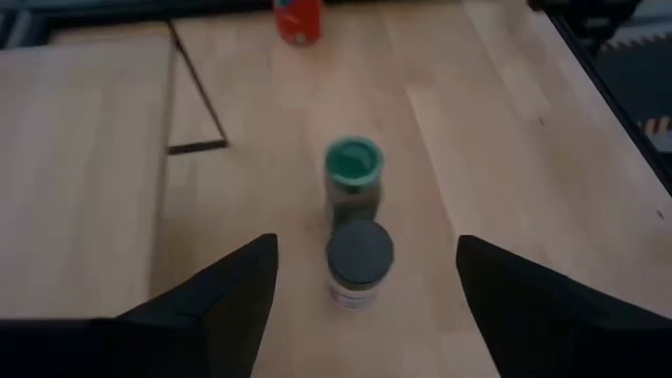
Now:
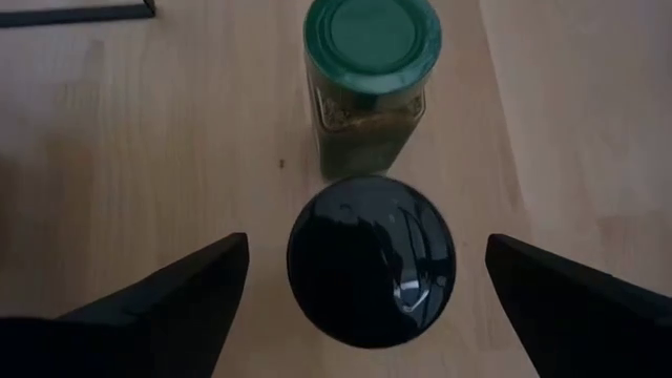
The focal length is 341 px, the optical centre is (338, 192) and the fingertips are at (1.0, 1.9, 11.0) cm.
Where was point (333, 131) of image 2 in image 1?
[341, 203]
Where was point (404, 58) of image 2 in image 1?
[368, 170]
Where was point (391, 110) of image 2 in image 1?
[366, 192]
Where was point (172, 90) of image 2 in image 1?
[239, 188]
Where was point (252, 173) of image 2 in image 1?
[289, 233]
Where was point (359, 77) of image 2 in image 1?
[350, 179]
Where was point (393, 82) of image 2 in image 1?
[365, 180]
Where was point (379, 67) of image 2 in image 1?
[358, 175]
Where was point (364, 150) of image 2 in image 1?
[356, 212]
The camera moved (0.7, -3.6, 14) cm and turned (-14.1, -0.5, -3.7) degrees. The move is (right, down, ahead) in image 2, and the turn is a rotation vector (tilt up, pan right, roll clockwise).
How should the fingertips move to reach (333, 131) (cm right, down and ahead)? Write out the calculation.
In image 1: (341, 203)
Lens distortion: small, but the shift is too small to rely on once the turn is undone
Estimated depth ~ 13.2 cm
Right of the camera = (x - centre x) * depth / focal length = (333 - 338) * 13.2 / 341 = -0.2 cm
Down from the camera = (y - centre y) * depth / focal length = (131 - 192) * 13.2 / 341 = -2.4 cm
From the fingertips = (right, down, depth) - fingertips = (-0.2, -2.4, 13.2) - (1.0, 1.9, 11.0) = (-1.2, -4.3, 2.2) cm
Between the fingers? no
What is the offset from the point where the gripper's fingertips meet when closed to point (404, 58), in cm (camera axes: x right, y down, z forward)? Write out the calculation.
In image 1: (368, 170)
Lens distortion: small, but the shift is too small to rely on once the turn is undone
Estimated depth ~ 10.4 cm
Right of the camera = (x - centre x) * depth / focal length = (404 - 338) * 10.4 / 341 = 2.0 cm
Down from the camera = (y - centre y) * depth / focal length = (58 - 192) * 10.4 / 341 = -4.1 cm
From the fingertips = (right, down, depth) - fingertips = (2.0, -4.1, 10.4) - (1.0, 1.9, 11.0) = (1.0, -6.0, -0.6) cm
Between the fingers? no
